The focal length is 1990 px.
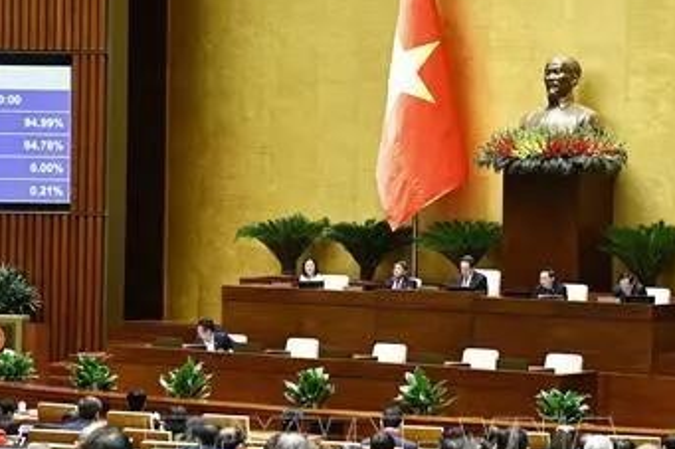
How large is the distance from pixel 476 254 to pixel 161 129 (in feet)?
14.8

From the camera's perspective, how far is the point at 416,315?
17.4 m

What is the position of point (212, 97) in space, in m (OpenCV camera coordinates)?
(-1.37, -1.39, 21.89)

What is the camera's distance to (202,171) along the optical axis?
21927 millimetres

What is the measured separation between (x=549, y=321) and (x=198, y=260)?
6.29 m

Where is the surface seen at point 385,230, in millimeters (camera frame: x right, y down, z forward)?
(478, 60, 20046)

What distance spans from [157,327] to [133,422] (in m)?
7.85

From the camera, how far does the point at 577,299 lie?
16643mm

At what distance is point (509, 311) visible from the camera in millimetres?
16737

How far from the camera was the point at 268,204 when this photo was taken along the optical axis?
70.4 feet

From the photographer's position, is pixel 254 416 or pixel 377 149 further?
pixel 377 149

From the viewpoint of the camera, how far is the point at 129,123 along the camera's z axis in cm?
2173

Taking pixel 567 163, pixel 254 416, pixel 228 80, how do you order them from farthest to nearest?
pixel 228 80, pixel 567 163, pixel 254 416

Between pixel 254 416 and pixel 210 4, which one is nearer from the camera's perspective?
pixel 254 416

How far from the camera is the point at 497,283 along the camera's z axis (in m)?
17.9

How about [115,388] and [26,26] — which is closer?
[115,388]

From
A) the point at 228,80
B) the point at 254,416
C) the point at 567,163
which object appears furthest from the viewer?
the point at 228,80

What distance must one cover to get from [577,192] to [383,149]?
7.93ft

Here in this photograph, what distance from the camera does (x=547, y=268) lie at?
1820cm

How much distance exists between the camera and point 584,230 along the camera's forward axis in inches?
731

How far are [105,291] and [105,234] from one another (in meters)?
0.59

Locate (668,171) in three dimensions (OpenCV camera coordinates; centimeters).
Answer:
(322, -52, 1931)

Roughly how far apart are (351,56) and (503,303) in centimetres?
508
